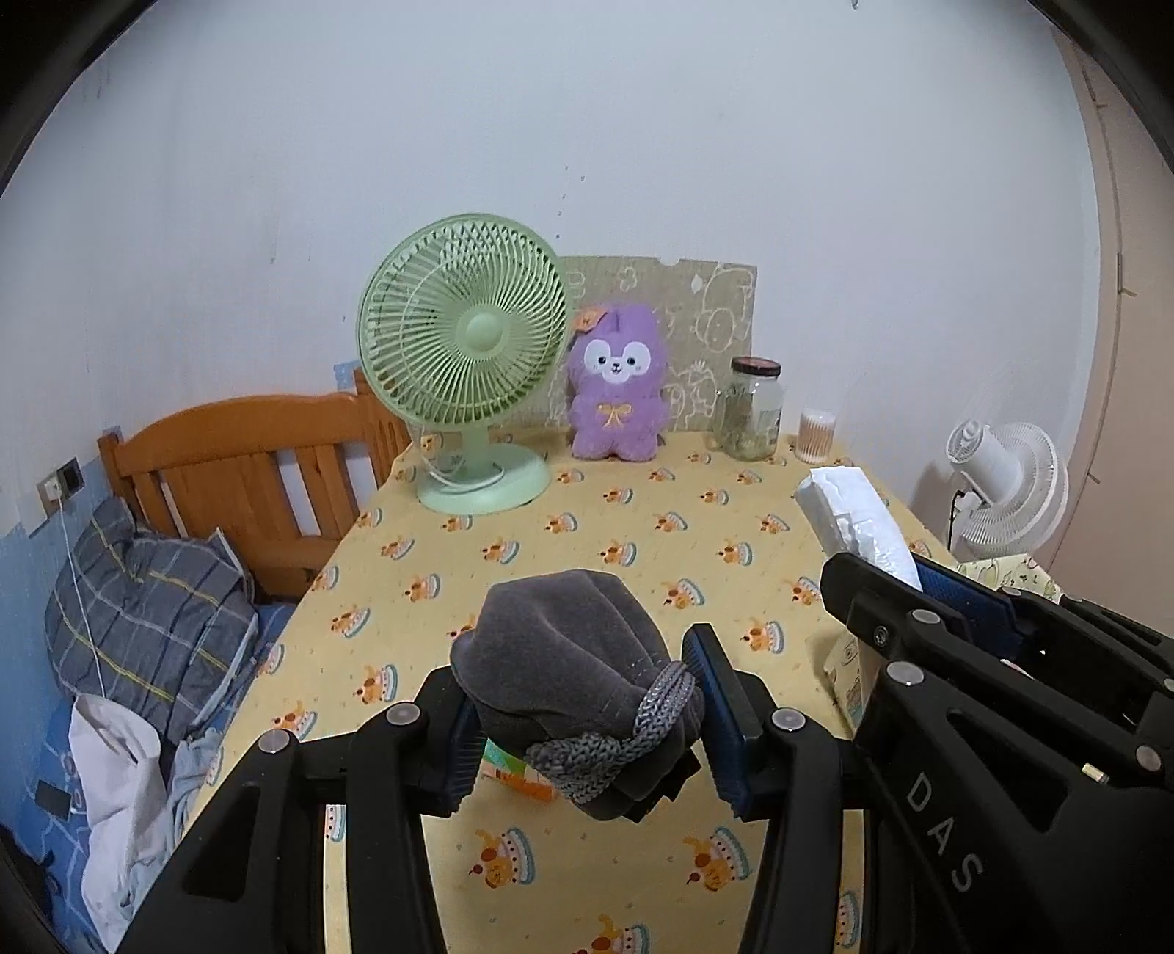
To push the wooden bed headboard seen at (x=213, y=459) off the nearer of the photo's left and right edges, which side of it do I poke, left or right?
right
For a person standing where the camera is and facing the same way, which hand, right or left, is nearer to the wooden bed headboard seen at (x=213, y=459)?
left
